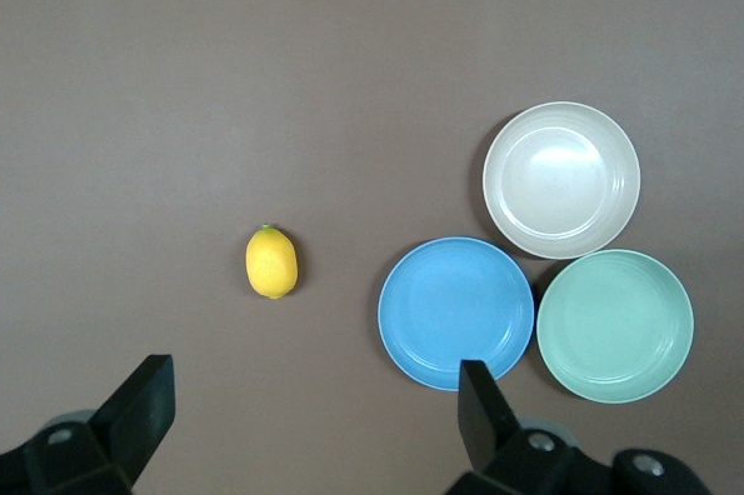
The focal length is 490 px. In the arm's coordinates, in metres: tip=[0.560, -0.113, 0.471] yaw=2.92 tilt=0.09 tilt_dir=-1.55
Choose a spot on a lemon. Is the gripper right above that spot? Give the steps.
Lemon: pixel (273, 270)
Where the gripper would land: (349, 248)
Gap right in the image ~ -0.091 m
Gap up in the image ~ -0.020 m
Image right, in the arm's axes = (cos(yaw), sin(yaw)) = (cos(2.92), sin(2.92)) = (-0.976, 0.220)
Image up, in the arm's axes = (-sin(yaw), cos(yaw)) = (-0.220, -0.976)
Move = gap right * image right + gap up * image up = -0.091 * (-0.976, 0.220) + (-0.020) * (-0.220, -0.976) = (0.093, -0.001) m
New position = tip + move = (0.560, -0.113) + (0.093, -0.001) = (0.653, -0.114) m
Length of the move = sqrt(0.093**2 + (-0.001)**2) = 0.093 m
Lined up (within 0.02 m)? 0.093 >= 0.02, so no
